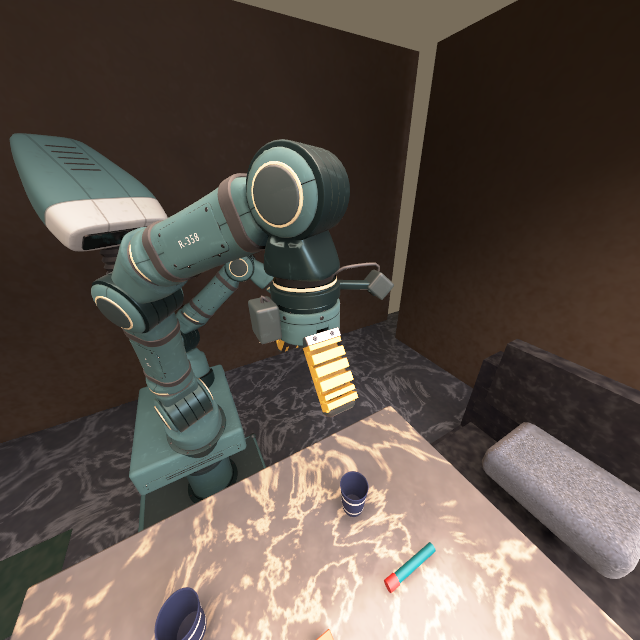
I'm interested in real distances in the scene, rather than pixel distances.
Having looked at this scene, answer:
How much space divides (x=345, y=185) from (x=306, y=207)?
0.053 meters

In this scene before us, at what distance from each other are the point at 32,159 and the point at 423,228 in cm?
234.5

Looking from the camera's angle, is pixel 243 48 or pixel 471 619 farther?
pixel 243 48

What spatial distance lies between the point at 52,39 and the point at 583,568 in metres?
3.279

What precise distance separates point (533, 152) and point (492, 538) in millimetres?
1912

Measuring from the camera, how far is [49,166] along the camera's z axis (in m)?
0.479

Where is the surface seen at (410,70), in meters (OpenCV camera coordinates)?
(0.767, -2.113, 2.134)

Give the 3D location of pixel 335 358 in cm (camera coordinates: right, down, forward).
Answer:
(1.6, 3.9, 25.3)

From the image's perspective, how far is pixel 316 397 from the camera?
7.024 feet

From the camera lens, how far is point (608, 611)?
0.855 m

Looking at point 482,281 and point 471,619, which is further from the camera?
point 482,281

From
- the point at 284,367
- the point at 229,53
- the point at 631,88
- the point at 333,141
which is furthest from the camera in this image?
the point at 284,367

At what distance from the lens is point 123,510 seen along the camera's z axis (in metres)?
1.420

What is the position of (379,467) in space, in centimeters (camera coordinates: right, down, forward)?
(20.8, 51.6, 88.1)

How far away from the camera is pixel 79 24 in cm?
125.5

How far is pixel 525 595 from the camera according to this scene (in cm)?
60.3

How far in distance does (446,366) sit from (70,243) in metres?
2.604

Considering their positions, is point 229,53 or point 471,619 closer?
point 471,619

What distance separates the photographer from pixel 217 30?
58.79 inches

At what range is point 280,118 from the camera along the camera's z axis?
1826 millimetres

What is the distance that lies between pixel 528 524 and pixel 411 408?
968mm

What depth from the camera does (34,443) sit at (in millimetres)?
1808

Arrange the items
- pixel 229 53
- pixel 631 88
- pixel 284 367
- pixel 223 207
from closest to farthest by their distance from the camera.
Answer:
pixel 223 207
pixel 631 88
pixel 229 53
pixel 284 367
